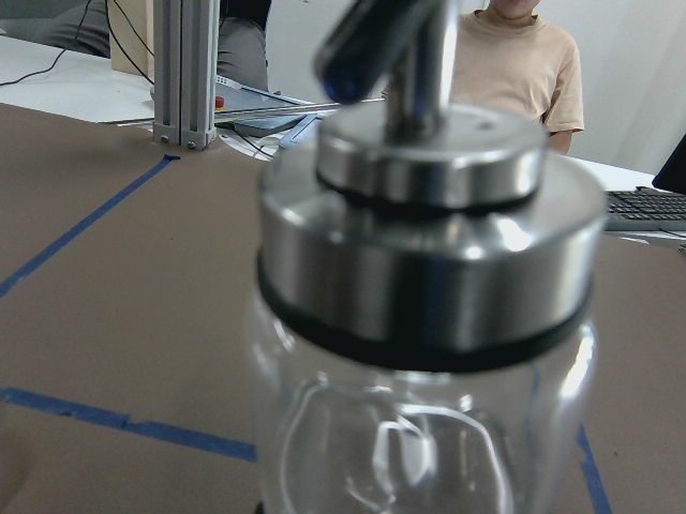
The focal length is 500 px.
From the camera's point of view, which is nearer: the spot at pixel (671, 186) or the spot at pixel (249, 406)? the spot at pixel (249, 406)
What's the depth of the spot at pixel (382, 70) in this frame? approx. 9.6 inches
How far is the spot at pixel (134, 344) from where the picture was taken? approx. 12.5 inches
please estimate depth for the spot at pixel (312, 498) approx. 8.6 inches
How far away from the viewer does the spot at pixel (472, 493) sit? approx. 8.8 inches
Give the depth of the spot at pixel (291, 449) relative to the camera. approx. 9.5 inches
